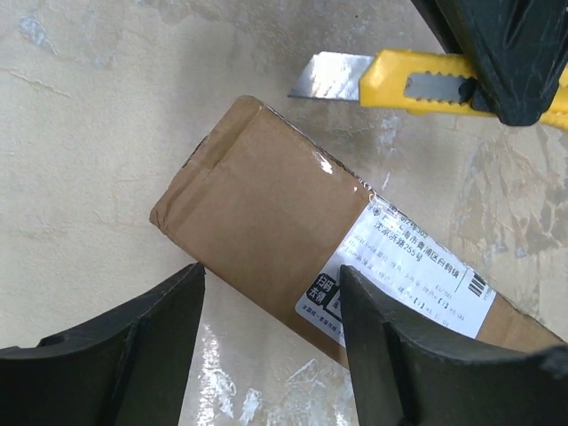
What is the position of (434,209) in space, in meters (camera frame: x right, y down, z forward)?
(0.100, -0.004, 0.237)

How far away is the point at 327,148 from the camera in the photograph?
228 millimetres

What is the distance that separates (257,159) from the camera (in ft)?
0.496

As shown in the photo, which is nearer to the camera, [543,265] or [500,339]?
[500,339]

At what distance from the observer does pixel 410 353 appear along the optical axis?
0.066 metres

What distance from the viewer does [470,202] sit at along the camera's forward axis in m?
0.241

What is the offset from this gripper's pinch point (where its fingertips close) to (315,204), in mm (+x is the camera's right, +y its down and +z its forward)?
(20, -29, 5)

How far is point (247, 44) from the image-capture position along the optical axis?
0.730 ft

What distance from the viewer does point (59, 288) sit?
20.4 centimetres

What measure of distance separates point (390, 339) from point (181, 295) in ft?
0.221

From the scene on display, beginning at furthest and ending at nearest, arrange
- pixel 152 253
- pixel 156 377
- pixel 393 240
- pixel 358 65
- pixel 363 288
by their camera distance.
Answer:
pixel 152 253
pixel 393 240
pixel 358 65
pixel 363 288
pixel 156 377

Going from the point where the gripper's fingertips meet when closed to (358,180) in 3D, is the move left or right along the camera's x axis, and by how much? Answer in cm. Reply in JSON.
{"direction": "right", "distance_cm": 3.9}

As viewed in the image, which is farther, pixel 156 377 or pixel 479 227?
pixel 479 227

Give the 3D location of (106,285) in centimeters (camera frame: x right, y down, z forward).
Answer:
(-11.1, 4.2, 20.8)

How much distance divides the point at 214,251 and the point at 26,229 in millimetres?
139

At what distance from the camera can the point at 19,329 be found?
0.660 ft

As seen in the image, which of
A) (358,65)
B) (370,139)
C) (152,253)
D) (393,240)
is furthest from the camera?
(370,139)

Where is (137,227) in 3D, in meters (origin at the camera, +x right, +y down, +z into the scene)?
(-0.094, 0.007, 0.211)

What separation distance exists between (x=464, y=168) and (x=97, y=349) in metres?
0.245

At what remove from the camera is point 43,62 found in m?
0.206

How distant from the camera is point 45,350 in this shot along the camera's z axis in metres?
0.063

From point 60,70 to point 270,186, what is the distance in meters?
0.160

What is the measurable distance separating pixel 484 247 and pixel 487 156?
6.4cm

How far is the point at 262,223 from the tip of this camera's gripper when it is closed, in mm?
22

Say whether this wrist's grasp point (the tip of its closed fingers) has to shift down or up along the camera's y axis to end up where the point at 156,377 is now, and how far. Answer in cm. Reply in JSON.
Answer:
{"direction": "down", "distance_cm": 1.8}

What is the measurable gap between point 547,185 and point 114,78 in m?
0.305

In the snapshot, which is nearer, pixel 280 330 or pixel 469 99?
pixel 469 99
